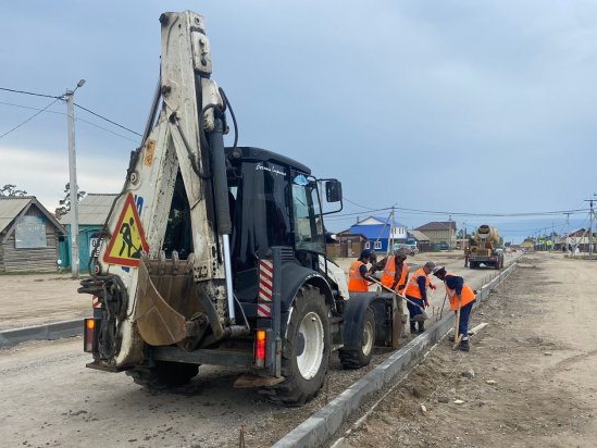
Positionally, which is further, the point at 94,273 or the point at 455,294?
the point at 455,294

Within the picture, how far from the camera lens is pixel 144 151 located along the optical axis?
5229 millimetres

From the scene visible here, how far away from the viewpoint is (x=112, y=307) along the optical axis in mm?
4977

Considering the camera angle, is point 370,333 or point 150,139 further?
point 370,333

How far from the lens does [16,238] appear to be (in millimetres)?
27944

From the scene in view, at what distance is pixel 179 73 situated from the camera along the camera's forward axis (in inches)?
201

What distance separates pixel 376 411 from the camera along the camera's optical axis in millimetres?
5484

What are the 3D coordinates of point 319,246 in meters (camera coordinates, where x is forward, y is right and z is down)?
(6.62, 0.25, 0.27)

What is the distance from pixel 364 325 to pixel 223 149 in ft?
10.7

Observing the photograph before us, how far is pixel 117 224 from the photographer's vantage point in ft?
16.9

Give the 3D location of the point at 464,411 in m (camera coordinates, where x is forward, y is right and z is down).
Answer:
(5.74, 1.77, 2.00)

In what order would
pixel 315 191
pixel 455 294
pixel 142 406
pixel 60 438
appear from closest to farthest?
pixel 60 438, pixel 142 406, pixel 315 191, pixel 455 294

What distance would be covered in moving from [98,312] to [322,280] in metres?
2.24

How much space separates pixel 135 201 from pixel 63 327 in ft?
21.1

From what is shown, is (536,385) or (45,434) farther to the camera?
(536,385)

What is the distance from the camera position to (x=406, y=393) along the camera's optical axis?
20.2 feet

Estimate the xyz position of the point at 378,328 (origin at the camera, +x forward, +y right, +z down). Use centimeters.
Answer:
(809, 120, 157)

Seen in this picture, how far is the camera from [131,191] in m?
5.19

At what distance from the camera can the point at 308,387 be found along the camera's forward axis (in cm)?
537

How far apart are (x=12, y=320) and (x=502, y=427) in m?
9.99

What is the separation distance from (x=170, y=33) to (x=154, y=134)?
0.96 metres

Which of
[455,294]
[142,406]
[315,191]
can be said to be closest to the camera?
[142,406]

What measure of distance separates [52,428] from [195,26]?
155 inches
